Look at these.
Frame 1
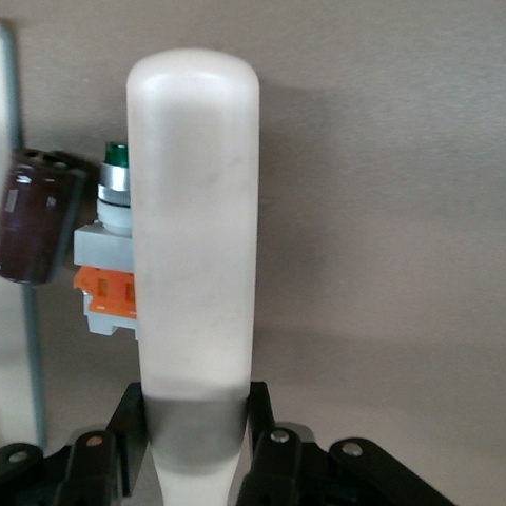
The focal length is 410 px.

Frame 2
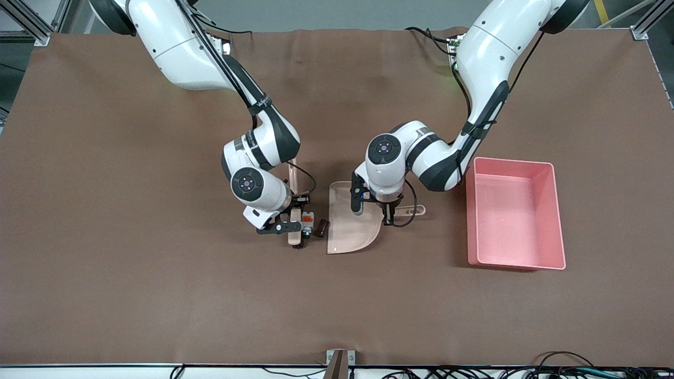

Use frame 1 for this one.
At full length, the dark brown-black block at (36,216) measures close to 5 centimeters.
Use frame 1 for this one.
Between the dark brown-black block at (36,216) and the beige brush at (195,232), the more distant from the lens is the dark brown-black block.
